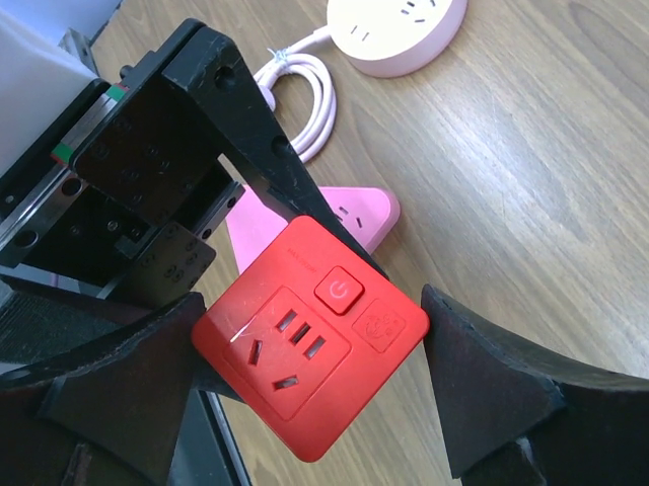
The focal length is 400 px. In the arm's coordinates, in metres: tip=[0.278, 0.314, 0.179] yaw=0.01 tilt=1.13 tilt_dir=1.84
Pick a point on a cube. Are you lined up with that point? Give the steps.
Cube: pixel (309, 354)
Where the gripper would land if lowered vertically: (312, 297)
Error right in the image ~ 0.009 m
Error up in the image ~ -0.019 m
Image right, in the arm's axes = (cos(yaw), sin(yaw)) = (cos(0.01), sin(0.01)) = (1.000, 0.010)
Image up, in the arm's axes = (-sin(yaw), cos(yaw)) = (-0.010, 1.000)
Move = error right * image right + error up * image up = 0.009 * (1.000, 0.010) + (-0.019) * (-0.010, 1.000) = (0.009, -0.019) m
Target = tip + move = (0.278, 0.314) + (0.009, -0.019) = (0.287, 0.295) m
Distance to move = sqrt(0.009**2 + (-0.019)**2) = 0.021 m
Lined up (within 0.02 m)? 0.021 >= 0.02, so no
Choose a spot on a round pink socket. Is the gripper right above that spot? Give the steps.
Round pink socket: pixel (401, 28)
Where the gripper would land if lowered vertically: (312, 297)
Error right in the image ~ 0.007 m
Error up in the image ~ 0.190 m
Image right, in the arm's axes = (cos(yaw), sin(yaw)) = (cos(0.01), sin(0.01)) = (1.000, 0.010)
Image up, in the arm's axes = (-sin(yaw), cos(yaw)) = (-0.010, 1.000)
Move = error right * image right + error up * image up = 0.007 * (1.000, 0.010) + 0.190 * (-0.010, 1.000) = (0.005, 0.190) m
Target = tip + move = (0.278, 0.314) + (0.005, 0.190) = (0.283, 0.504) m
Distance to move = sqrt(0.005**2 + 0.190**2) = 0.190 m
Lined up (within 0.02 m)? 0.190 >= 0.02, so no
